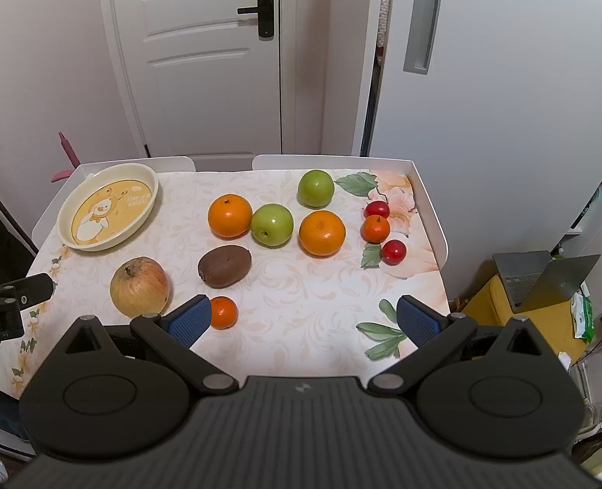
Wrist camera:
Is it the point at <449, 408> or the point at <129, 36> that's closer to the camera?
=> point at <449, 408>
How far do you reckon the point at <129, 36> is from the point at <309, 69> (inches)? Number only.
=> 33.9
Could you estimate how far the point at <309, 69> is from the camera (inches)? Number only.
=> 42.5
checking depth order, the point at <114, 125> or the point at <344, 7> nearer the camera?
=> point at <344, 7>
